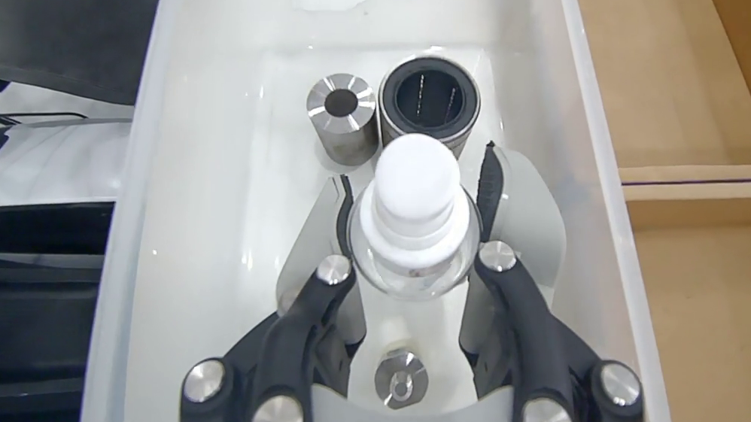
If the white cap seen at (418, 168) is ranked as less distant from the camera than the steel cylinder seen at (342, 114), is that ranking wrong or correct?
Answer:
correct
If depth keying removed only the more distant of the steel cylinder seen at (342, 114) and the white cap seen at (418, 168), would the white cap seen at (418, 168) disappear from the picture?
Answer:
no
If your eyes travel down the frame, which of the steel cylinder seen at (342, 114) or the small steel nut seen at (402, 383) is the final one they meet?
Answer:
the small steel nut
